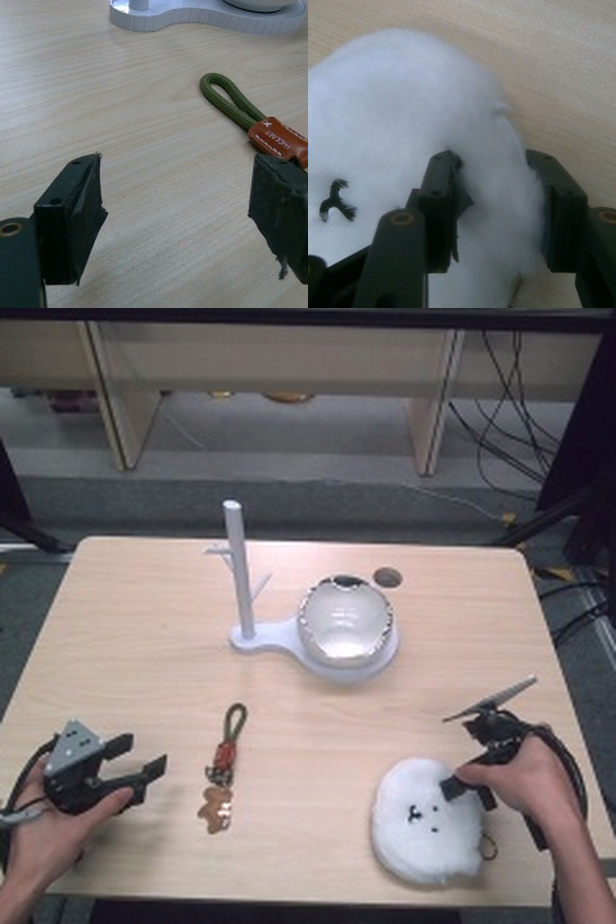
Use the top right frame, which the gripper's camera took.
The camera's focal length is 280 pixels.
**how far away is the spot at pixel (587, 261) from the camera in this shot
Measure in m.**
0.069m

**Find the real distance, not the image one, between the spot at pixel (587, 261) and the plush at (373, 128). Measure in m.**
0.095m

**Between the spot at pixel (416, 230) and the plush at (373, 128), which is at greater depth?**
the plush at (373, 128)

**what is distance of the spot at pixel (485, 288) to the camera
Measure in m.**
0.106m

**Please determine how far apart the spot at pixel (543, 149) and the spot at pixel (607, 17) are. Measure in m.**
0.055m

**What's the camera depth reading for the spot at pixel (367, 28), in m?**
0.132m

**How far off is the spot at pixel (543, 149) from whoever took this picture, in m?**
0.112m

